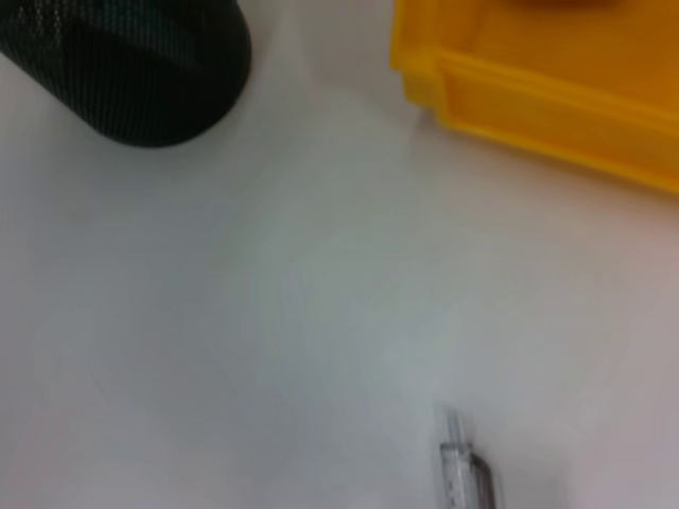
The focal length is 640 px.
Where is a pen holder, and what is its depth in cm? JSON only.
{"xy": [127, 74], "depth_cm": 21.4}
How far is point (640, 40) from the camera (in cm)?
24.1
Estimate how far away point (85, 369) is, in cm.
24.5
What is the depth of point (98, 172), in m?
0.264
